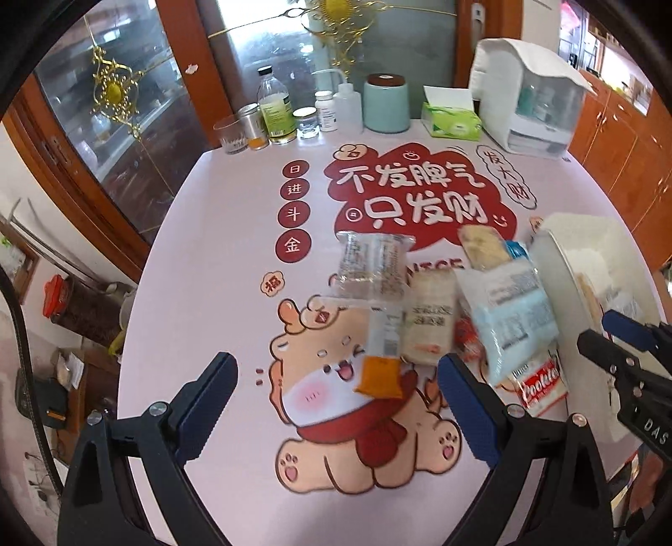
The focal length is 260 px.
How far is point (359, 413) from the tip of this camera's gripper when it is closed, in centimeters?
16.6

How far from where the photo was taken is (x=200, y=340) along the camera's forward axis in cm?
32.0

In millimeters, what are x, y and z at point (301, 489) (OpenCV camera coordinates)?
(-36, 223, 217)

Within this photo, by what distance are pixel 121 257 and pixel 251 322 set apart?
109.1 centimetres

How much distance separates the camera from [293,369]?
11.38 inches

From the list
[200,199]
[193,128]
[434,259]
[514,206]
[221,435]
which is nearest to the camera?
[221,435]

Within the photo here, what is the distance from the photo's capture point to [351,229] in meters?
0.383

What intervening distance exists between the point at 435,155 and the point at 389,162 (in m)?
0.110

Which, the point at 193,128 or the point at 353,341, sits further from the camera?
the point at 193,128

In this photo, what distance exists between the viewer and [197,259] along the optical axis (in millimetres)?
393

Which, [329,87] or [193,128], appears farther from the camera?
[193,128]

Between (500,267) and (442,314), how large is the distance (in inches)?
3.52

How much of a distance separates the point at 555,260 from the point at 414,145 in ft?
1.267

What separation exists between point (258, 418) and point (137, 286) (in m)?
1.288

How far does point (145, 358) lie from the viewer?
0.313 meters

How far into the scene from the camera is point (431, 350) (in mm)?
258

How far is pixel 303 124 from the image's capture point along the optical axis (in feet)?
1.707

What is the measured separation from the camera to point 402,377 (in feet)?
0.887

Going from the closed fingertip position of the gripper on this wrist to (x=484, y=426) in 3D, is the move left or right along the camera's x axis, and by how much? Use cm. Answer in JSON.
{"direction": "right", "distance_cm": 4.9}

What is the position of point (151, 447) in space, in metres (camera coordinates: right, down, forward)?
(-0.051, 0.045, 0.047)

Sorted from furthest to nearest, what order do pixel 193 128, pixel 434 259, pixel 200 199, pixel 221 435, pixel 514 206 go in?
pixel 193 128, pixel 200 199, pixel 514 206, pixel 434 259, pixel 221 435

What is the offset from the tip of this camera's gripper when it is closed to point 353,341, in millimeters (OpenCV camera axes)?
(23, 32, 168)

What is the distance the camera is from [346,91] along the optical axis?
1.455 ft

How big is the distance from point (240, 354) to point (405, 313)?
0.209m

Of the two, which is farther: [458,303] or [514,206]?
[514,206]

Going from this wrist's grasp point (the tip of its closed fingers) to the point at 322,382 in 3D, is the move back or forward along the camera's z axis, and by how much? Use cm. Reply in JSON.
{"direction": "forward", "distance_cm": 14.8}

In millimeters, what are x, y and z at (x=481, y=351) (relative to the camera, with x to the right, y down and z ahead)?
(178, 81, 270)
